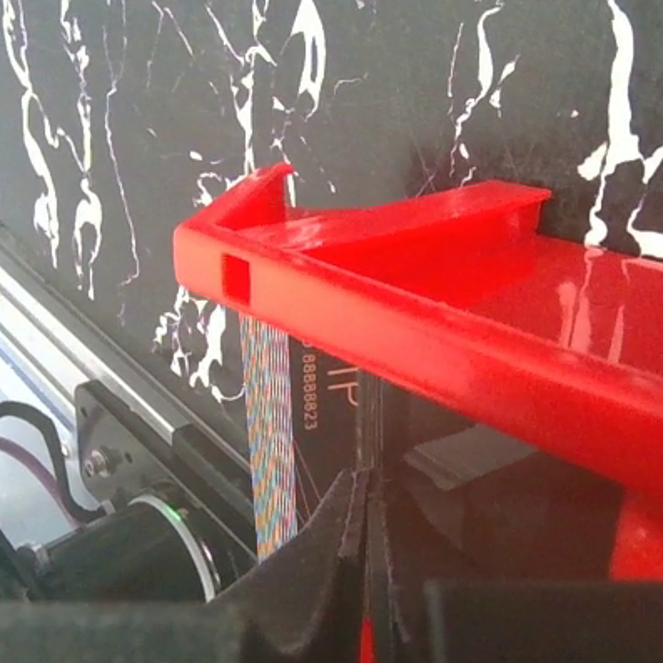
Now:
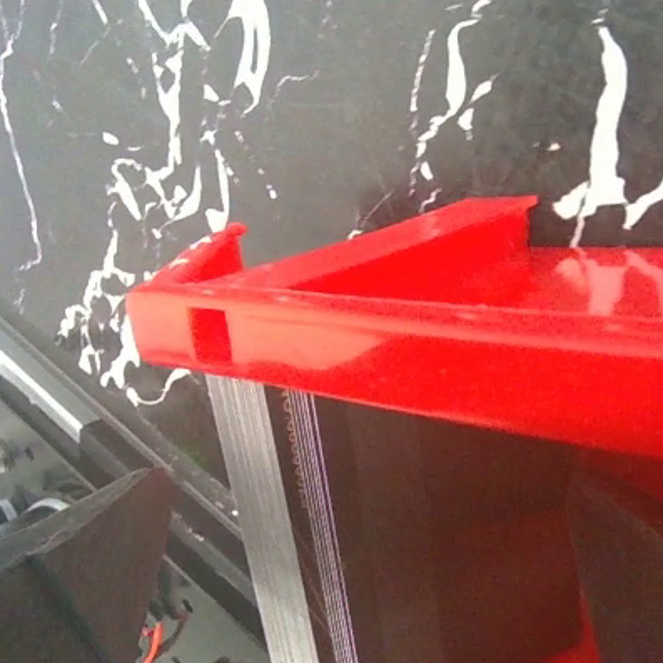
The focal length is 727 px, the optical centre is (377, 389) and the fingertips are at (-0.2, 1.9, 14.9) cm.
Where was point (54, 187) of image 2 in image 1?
[150, 206]
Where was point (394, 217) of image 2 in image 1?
[432, 193]
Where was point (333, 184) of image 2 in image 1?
[383, 173]
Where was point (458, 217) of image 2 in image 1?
[478, 200]
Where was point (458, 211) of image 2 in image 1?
[480, 192]
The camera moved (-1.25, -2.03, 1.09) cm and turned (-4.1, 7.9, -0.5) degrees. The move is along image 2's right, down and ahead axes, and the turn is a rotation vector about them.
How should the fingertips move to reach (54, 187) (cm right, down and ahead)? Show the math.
Match in image 1: (150, 206)
Lens distortion: small
Corrected for the turn = (150, 206) rotated by (4.1, -7.9, 0.5) degrees = (30, 135)
Disparity in y = 135 - 187 = -52 px
Pixels from centre = 135 - 389 = -254 px
Depth = (focal length * move down - pixels from centre * move ahead) / disparity = (727 * (-2.03) - (-254) * 1.09) / (-52) = (-1475.81 - (-276.86)) / (-52) = -1198.95 / (-52) = 23.1 cm
Right of the camera: about -10.4 cm
Down from the camera: about -6.5 cm
Offset = (right, down, depth) - fingertips = (-10.4, -6.5, 23.1) - (-0.2, 1.9, 14.9) = (-10.2, -8.4, 8.2) cm
Between the fingers? no
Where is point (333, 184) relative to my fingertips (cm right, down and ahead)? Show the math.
Match in image 1: (383, 173)
Lens distortion: small
Corrected for the turn = (383, 173) rotated by (4.1, -7.9, 0.5) degrees = (283, 113)
Disparity in y = 113 - 184 = -71 px
Pixels from centre = 113 - 389 = -276 px
Depth = (focal length * move down - pixels from centre * move ahead) / disparity = (727 * (-2.03) - (-276) * 1.09) / (-71) = (-1475.81 - (-300.84)) / (-71) = -1174.97 / (-71) = 16.5 cm
Right of the camera = (x - centre x) * depth / focal length = (333 - 377) * 16.5 / 727 = -1.0 cm
Down from the camera = (y - centre y) * depth / focal length = (184 - 389) * 16.5 / 727 = -4.7 cm
Offset = (right, down, depth) - fingertips = (-1.0, -4.7, 16.5) - (-0.2, 1.9, 14.9) = (-0.8, -6.6, 1.6) cm
Between the fingers? no
